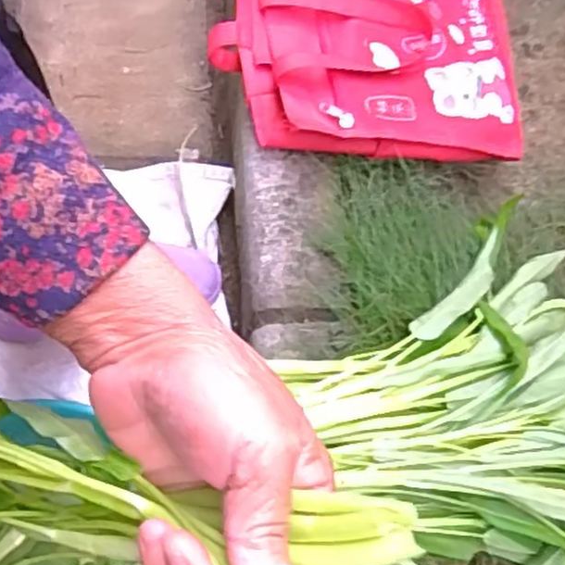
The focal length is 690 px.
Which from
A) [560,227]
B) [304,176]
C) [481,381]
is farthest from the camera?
[560,227]

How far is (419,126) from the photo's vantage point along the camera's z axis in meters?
0.68

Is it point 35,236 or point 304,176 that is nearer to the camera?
point 35,236

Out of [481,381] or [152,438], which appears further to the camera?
[481,381]

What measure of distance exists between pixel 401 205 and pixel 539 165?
0.23 metres

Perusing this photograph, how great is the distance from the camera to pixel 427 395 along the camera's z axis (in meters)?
0.57

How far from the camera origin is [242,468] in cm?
21.1

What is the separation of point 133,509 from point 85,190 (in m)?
0.12

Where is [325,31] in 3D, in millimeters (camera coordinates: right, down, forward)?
(34, -234, 687)

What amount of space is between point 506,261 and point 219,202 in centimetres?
29.0

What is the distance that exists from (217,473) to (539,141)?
27.82 inches

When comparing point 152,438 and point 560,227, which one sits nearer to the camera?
point 152,438

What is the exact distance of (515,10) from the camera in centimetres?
89.1

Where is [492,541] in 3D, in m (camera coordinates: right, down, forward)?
(0.156, 0.199, 0.543)

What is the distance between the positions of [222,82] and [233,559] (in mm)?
724

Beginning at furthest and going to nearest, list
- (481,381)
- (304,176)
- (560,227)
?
(560,227) → (304,176) → (481,381)

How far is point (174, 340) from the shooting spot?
23.3 cm

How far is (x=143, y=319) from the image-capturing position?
0.24 m

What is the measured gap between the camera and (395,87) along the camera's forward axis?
678mm

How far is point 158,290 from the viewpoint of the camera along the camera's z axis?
24.1 centimetres

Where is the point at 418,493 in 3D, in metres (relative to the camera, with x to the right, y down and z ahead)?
(0.097, 0.159, 0.525)

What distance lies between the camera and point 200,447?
21.6 cm

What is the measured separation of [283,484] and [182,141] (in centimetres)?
66.1
